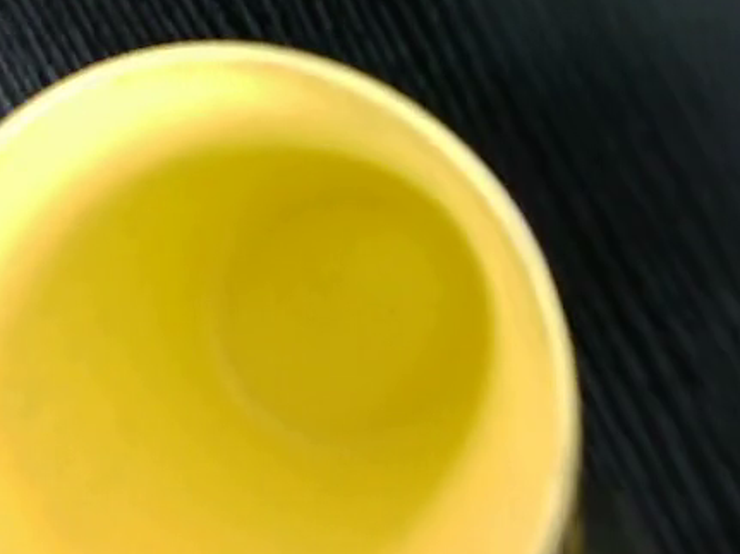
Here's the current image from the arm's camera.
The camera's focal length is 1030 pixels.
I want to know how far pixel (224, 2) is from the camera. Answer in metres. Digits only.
0.206
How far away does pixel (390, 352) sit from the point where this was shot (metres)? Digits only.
0.205
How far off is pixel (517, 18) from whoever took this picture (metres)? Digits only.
0.199
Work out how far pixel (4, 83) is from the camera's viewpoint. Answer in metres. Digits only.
0.213
